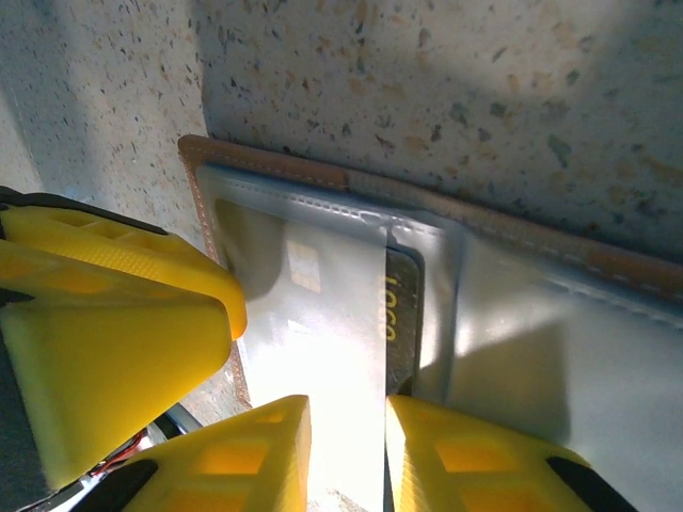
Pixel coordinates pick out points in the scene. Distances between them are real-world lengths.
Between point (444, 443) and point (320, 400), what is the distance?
0.05 meters

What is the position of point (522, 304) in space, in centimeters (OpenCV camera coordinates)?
(2.6, 0.6, 6.0)

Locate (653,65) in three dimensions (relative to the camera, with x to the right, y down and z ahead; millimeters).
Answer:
(33, -21, 44)

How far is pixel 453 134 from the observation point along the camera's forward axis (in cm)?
6.4

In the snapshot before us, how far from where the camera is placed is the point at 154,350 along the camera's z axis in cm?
8.1

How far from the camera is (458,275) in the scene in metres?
0.07

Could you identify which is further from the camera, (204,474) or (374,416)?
(374,416)

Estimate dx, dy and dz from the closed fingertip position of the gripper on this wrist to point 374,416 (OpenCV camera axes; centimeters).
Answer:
(0.6, 0.2, 0.6)

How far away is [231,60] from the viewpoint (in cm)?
9.2

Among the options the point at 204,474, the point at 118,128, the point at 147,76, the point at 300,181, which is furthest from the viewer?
the point at 118,128

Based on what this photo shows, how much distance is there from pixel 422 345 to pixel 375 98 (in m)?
0.04

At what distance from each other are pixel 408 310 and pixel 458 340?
0.034 feet

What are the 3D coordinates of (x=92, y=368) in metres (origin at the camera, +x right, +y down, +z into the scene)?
(-0.044, 0.019, 0.073)

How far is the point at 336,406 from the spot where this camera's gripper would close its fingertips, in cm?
1.6

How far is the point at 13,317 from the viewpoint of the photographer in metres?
0.06

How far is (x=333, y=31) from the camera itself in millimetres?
70

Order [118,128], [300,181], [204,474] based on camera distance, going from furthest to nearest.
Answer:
1. [118,128]
2. [300,181]
3. [204,474]

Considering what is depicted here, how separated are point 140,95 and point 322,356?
0.10 m

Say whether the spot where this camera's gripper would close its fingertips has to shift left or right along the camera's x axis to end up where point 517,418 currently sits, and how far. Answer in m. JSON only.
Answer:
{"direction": "right", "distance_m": 0.028}

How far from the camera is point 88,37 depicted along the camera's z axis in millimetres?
139

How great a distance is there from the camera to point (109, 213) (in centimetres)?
12.2

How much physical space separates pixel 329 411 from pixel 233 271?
4.6cm

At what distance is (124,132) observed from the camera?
0.498ft

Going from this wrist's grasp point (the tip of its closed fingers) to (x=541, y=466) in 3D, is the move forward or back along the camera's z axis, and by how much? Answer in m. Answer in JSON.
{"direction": "back", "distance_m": 0.033}

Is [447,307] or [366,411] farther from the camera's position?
[366,411]

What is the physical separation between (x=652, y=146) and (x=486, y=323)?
0.03m
